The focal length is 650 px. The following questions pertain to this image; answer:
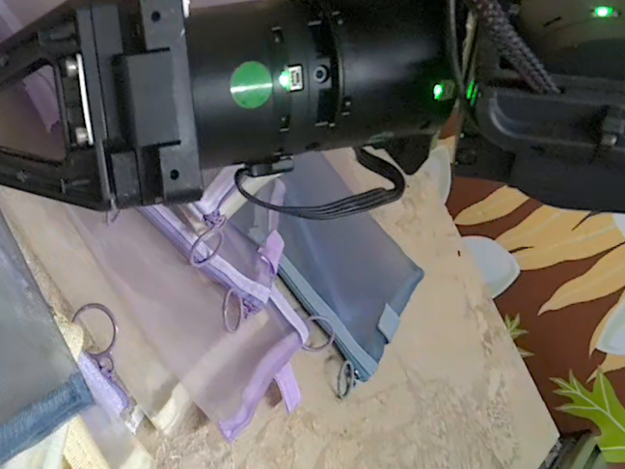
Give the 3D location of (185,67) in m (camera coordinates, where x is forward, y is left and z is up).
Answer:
(0.198, 0.040, 0.048)

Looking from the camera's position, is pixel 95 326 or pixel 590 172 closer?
pixel 590 172

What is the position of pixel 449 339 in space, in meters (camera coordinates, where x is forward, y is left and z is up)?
(0.593, -0.108, -0.084)

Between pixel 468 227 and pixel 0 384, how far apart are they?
0.63m

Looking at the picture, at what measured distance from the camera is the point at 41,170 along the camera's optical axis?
20.6cm

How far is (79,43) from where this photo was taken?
7.72 inches

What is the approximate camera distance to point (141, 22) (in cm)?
19.5

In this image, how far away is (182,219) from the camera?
13.75 inches

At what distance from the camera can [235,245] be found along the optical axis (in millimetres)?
391

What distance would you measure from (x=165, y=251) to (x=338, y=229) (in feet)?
0.59

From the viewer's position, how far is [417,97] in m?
0.25

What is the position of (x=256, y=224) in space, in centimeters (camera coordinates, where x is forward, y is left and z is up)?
(40.2, 3.8, 0.6)

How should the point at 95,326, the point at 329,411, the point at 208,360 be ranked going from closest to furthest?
the point at 95,326 → the point at 208,360 → the point at 329,411

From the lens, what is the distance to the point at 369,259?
50.7 centimetres

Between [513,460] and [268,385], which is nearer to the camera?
[268,385]

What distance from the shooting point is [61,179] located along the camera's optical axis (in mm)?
207

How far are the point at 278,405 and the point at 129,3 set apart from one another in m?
0.24

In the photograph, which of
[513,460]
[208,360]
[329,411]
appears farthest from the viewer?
[513,460]

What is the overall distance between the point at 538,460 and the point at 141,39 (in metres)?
0.55

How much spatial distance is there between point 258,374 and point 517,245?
47.5cm

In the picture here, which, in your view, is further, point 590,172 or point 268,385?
point 268,385

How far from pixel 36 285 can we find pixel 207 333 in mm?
105

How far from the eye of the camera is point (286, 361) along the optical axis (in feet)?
1.24
